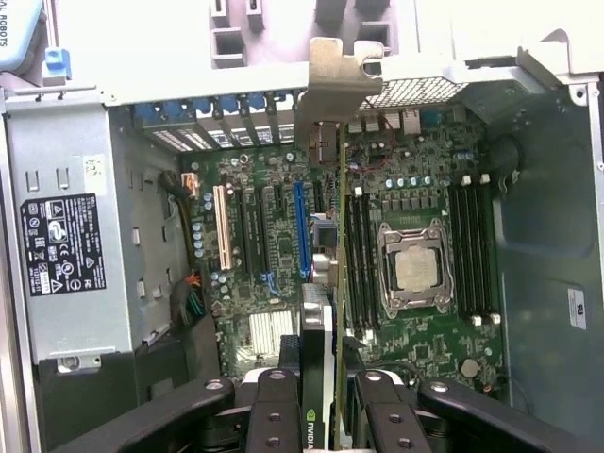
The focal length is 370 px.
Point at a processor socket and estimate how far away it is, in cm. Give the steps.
Position in the image: (416, 278)
Opposite edges: (412, 229), (418, 307)
Apparent size = sqrt((418 - 412)**2 + (307 - 229)**2) = 78 px
Actual size ~ 8.3 cm
Distance from the camera = focal length * actual size / apparent size = 370 * 8.3 / 78 = 39.4 cm
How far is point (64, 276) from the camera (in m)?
0.244
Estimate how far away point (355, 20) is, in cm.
40.6
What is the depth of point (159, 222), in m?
0.325
